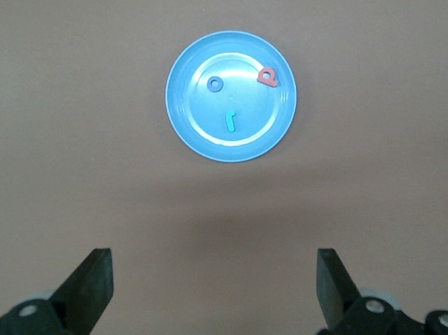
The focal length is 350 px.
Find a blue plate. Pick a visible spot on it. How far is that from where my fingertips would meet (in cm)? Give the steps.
Where the fingertips would meet: pixel (216, 255), depth ~ 16.4 cm
Blue plate: pixel (232, 88), depth ~ 53.9 cm
Forward = object depth - fingertip depth = 53.9 - 16.4 = 37.5 cm
Right of the fingertips ~ 0.1 cm
Down from the fingertips ~ -11.8 cm
Total distance = sqrt(forward**2 + right**2 + down**2) = sqrt(37.5**2 + 0.1**2 + (-11.8)**2) = 39.3 cm
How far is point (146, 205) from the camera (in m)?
0.56
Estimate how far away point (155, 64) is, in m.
0.54
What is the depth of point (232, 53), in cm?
53.3
